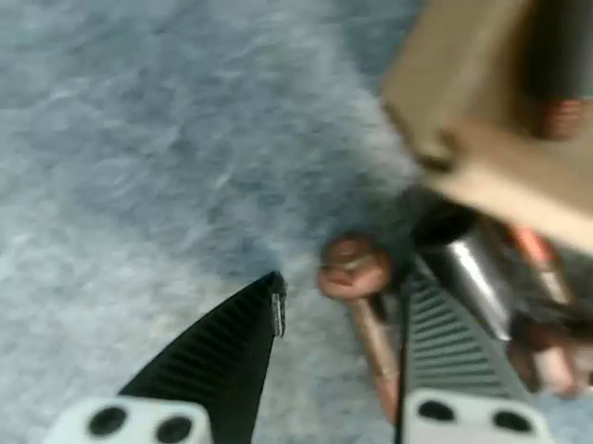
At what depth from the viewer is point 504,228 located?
105mm

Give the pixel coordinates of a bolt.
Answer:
(357, 278)

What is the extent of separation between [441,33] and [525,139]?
0.143 ft

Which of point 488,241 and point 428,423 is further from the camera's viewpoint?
point 488,241

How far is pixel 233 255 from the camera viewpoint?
117 millimetres

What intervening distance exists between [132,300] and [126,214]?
0.028 m

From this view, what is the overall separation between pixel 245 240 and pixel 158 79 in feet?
0.151

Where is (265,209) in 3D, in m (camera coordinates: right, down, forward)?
(-0.008, -0.003, 0.111)

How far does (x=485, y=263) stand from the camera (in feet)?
0.329

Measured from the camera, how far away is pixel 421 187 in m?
0.107

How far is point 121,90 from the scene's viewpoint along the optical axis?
0.100m

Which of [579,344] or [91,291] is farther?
[91,291]

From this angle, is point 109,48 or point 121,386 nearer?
point 109,48

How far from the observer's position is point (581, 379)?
102mm

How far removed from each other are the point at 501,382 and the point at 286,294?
60mm

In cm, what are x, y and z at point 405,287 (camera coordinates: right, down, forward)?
(2.9, 1.7, 11.1)

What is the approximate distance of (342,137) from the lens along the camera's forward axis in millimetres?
102

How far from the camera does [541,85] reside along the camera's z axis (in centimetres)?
8.3
